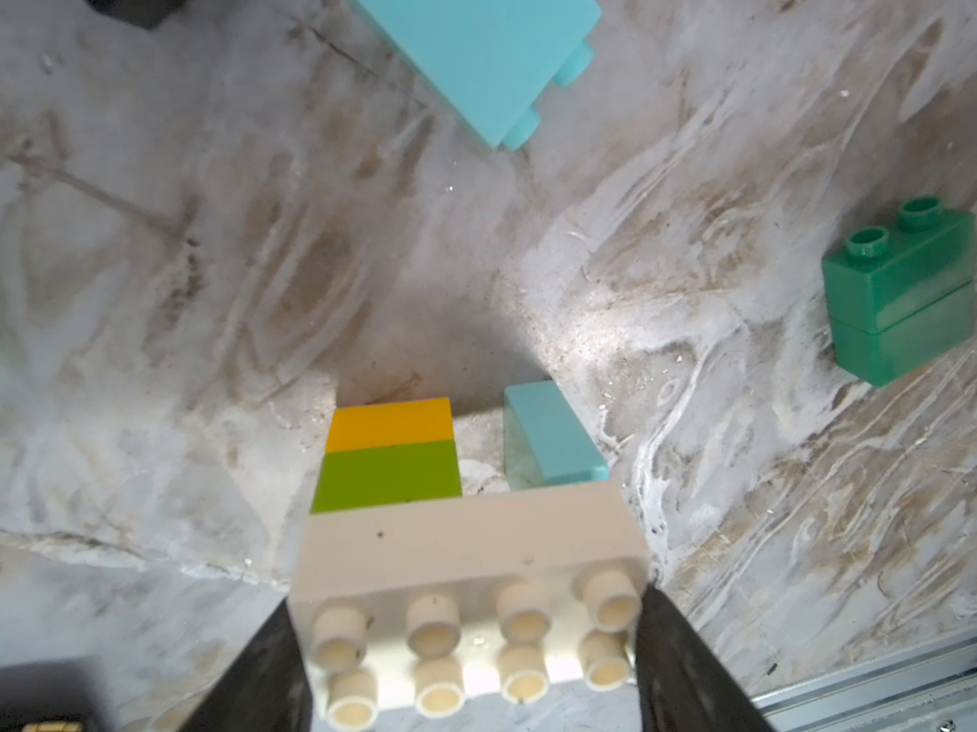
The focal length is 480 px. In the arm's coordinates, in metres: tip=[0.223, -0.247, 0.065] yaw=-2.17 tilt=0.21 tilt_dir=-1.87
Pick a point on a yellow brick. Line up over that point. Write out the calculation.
Yellow brick: pixel (391, 424)
Spot straight below the gripper: (475, 616)
Error right in the image ≈ -0.014 m
Error up in the image ≈ 0.020 m
Image right, in the arm's axes = (cos(yaw), sin(yaw)) = (cos(-2.17), sin(-2.17)) = (-0.564, -0.826)
Image up, in the arm's axes = (-sin(yaw), cos(yaw)) = (0.826, -0.564)
Move = error right × image right + error up × image up = -0.014 × (-0.564, -0.826) + 0.020 × (0.826, -0.564) = (0.024, 0.000) m
New position = tip + move = (0.223, -0.247) + (0.024, 0.000) = (0.247, -0.247) m
Length of the move = √(0.024² + 0.000²) = 0.024 m
Lined up before moving (within 0.02 m)? 0.024 ≥ 0.02, so no
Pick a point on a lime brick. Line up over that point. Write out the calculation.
Lime brick: pixel (409, 472)
Spot straight below the gripper: (475, 616)
Error right in the image ≈ -0.010 m
Error up in the image ≈ 0.018 m
Image right, in the arm's axes = (cos(yaw), sin(yaw)) = (cos(-2.17), sin(-2.17)) = (-0.564, -0.826)
Image up, in the arm's axes = (-sin(yaw), cos(yaw)) = (0.826, -0.564)
Move = error right × image right + error up × image up = -0.010 × (-0.564, -0.826) + 0.018 × (0.826, -0.564) = (0.021, -0.002) m
New position = tip + move = (0.223, -0.247) + (0.021, -0.002) = (0.244, -0.249) m
Length of the move = √(0.021² + (-0.002)²) = 0.021 m
Lined up before moving (within 0.02 m)? 0.021 ≥ 0.02, so no
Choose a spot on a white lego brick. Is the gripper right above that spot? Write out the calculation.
White lego brick: pixel (400, 569)
Spot straight below the gripper: (475, 616)
Error right in the image ≈ -0.015 m
Error up in the image ≈ 0.018 m
Image right, in the arm's axes = (cos(yaw), sin(yaw)) = (cos(-2.17), sin(-2.17)) = (-0.564, -0.826)
Image up, in the arm's axes = (-sin(yaw), cos(yaw)) = (0.826, -0.564)
Move = error right × image right + error up × image up = -0.015 × (-0.564, -0.826) + 0.018 × (0.826, -0.564) = (0.023, 0.002) m
New position = tip + move = (0.223, -0.247) + (0.023, 0.002) = (0.246, -0.245) m
Length of the move = √(0.023² + 0.002²) = 0.023 m
Lined up (within 0.02 m)? 0.023 ≥ 0.02, so no
